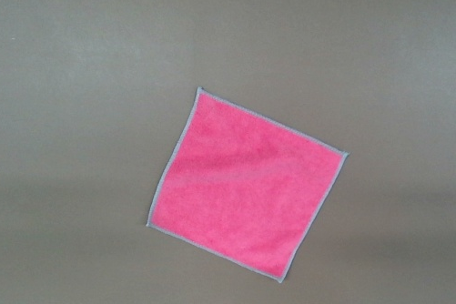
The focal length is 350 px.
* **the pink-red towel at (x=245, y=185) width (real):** 0.24 m
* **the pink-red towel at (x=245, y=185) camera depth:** 0.55 m
